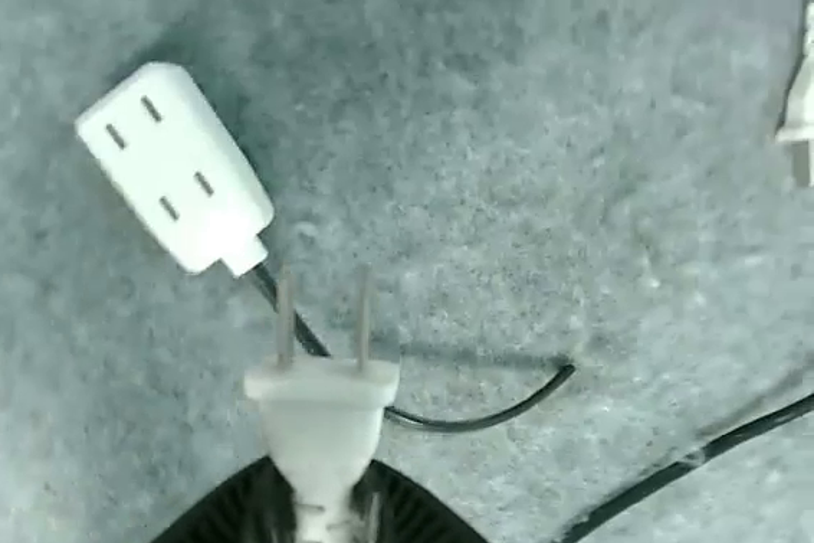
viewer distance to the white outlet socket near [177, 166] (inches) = 6.6
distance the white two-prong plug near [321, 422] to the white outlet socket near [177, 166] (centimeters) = 9.1
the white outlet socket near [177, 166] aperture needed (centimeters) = 3.2
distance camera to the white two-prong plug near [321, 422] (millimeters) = 113
